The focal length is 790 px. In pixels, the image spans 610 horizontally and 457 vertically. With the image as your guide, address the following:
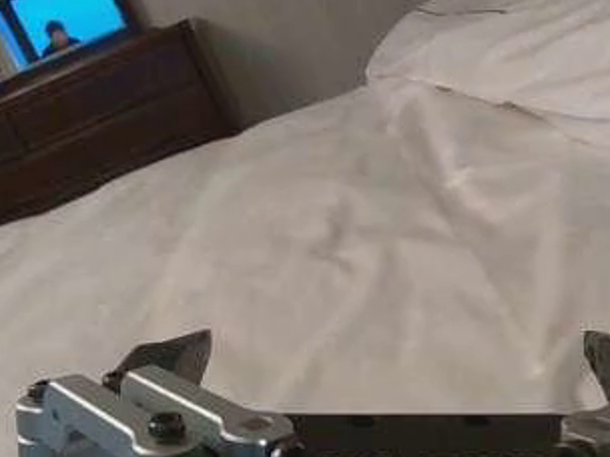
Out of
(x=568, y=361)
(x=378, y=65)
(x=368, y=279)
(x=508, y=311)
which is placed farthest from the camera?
(x=378, y=65)

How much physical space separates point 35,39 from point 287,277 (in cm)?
299.7

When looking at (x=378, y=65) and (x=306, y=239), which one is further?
(x=378, y=65)

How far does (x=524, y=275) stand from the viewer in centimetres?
47.2

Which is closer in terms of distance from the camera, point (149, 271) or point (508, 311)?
point (508, 311)

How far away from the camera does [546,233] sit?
0.51 meters

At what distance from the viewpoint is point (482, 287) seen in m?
0.48

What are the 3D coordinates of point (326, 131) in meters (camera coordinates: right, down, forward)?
(0.031, -0.140, 1.117)

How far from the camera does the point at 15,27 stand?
326.1 centimetres

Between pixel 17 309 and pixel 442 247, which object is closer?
pixel 442 247

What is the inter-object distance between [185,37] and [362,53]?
850 mm

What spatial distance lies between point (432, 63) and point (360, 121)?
0.428ft

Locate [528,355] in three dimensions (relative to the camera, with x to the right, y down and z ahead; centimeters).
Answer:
(11.4, 6.4, 39.6)

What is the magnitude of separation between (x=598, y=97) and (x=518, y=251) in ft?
0.53

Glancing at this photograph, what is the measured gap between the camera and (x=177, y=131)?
2.96 m

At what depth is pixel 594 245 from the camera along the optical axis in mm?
463

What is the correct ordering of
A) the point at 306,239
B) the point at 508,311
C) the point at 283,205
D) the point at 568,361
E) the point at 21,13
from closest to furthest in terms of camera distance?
the point at 568,361, the point at 508,311, the point at 306,239, the point at 283,205, the point at 21,13

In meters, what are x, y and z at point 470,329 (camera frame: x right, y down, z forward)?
(0.095, 0.057, 0.447)

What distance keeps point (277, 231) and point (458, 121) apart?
270mm

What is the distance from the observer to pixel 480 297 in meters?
0.47

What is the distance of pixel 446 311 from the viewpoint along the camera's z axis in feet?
1.57

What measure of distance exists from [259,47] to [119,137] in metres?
0.77

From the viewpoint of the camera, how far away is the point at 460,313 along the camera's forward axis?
46.8 centimetres
